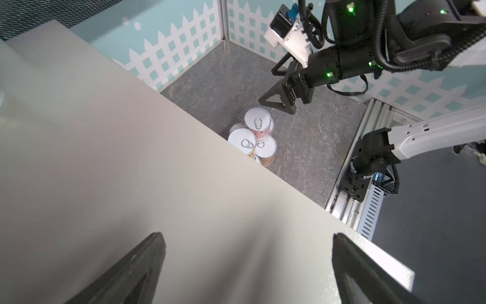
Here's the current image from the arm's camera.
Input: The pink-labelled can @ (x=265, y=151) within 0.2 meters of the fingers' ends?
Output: no
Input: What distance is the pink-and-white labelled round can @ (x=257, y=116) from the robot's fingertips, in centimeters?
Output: 40.3 centimeters
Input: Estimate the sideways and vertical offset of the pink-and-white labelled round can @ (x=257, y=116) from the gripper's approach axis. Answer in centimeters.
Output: 3.6 centimeters right, 5.5 centimeters down
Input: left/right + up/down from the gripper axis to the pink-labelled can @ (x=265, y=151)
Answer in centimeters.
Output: 6.3 centimeters right, 14.6 centimeters down
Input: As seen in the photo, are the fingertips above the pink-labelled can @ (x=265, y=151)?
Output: no
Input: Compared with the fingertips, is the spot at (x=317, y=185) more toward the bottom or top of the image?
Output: top
